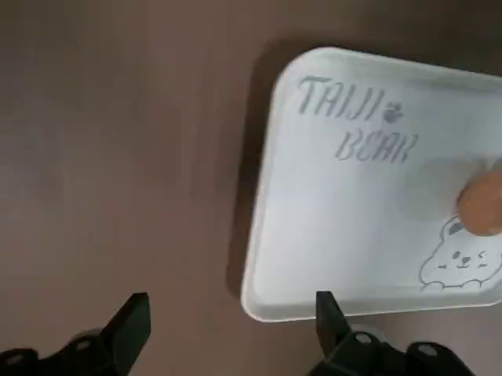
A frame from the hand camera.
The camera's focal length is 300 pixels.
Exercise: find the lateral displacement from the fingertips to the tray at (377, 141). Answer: Probably 10.2 cm right.
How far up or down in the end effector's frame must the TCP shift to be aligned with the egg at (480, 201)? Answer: Move the gripper 3.2 cm up.
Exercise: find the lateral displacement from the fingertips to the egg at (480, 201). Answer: Probably 20.4 cm right.
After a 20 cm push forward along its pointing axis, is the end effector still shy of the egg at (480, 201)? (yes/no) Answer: no
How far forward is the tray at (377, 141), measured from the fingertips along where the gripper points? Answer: 8.2 cm or so.
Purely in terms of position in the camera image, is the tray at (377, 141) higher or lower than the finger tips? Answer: The tray at (377, 141) is higher in the camera image.
